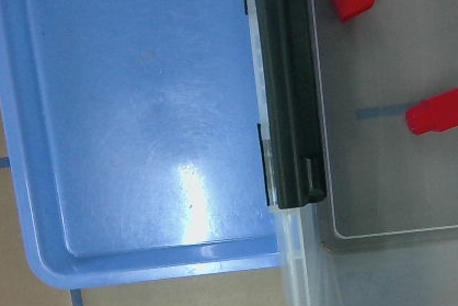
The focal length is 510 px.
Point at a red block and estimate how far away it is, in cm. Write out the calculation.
Pixel: (443, 111)
Edges: (434, 96), (445, 129)
Size in pixels = √((445 - 434)² + (129 - 96)²) = 35 px
True size ≈ 3.1 cm
Depth = focal length × true size / size in pixels = 510 × 3.1 / 35 = 45.2 cm
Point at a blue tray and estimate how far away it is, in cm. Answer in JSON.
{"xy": [136, 106], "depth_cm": 47.8}
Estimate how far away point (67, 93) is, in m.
0.48
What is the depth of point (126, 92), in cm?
47.6
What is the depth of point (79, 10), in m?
0.47
